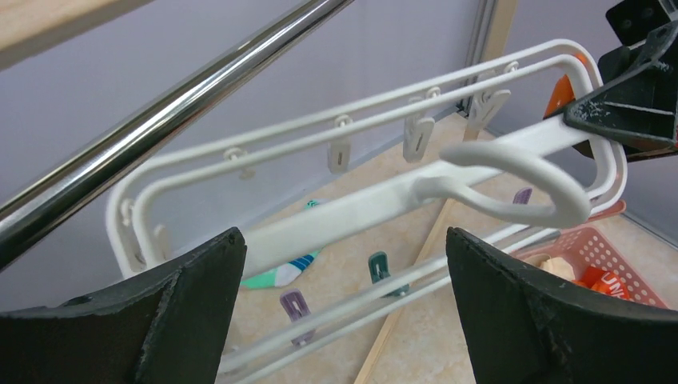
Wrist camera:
In camera coordinates, the spot at pixel (21,289) has a depth of 557 millimetres.
The segment joining the spot at pixel (120,114) and the spot at pixel (537,257) has a length of 708 millimetres.
In camera coordinates, the spot at pixel (537,257) has a depth of 604 millimetres.
From where the picture was taken, the spot at pixel (415,318) is about 598 millimetres away.
Of the spot at pixel (60,274) and the spot at pixel (120,114), the shallower in depth is the spot at pixel (120,114).
